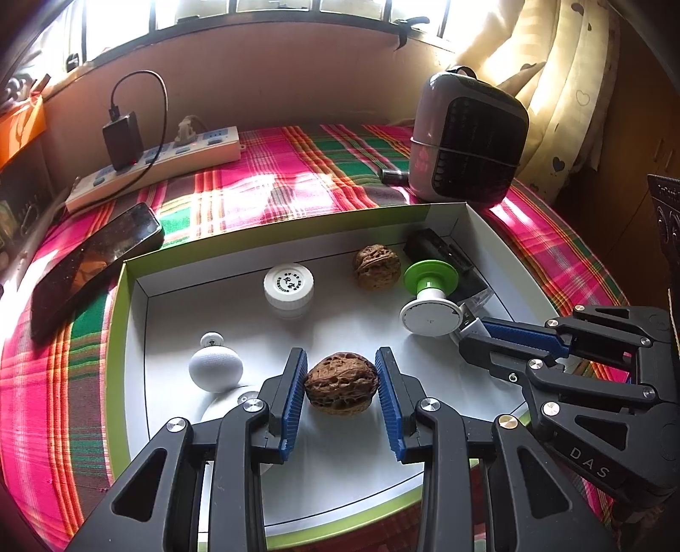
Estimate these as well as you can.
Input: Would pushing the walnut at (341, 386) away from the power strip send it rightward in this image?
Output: yes
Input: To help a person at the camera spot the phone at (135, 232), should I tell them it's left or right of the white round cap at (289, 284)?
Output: left
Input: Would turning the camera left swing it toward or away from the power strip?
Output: toward
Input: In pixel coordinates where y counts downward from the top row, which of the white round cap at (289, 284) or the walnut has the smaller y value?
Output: the white round cap
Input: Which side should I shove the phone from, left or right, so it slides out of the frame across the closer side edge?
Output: right
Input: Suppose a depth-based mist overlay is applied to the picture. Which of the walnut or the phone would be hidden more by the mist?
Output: the phone
